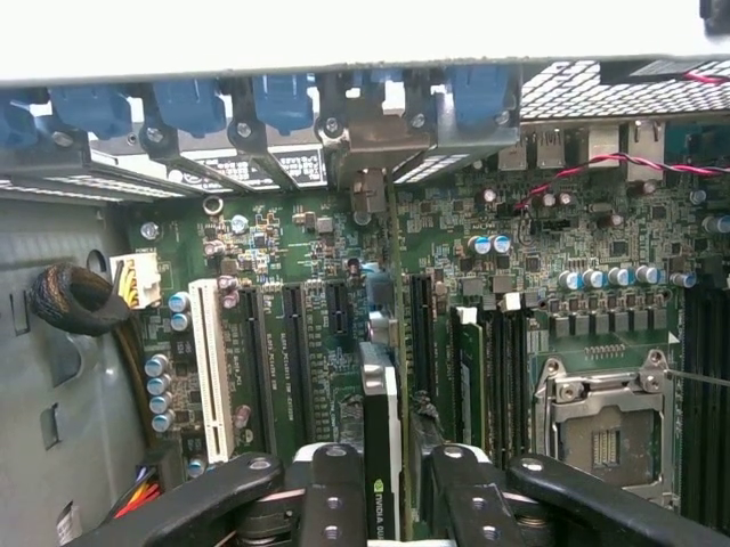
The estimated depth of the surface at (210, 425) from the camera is 21.0 centimetres.
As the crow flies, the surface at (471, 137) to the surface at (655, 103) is 10.7 centimetres.
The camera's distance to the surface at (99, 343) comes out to 19.5 centimetres.
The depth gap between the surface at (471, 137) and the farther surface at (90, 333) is 5.0 centimetres.
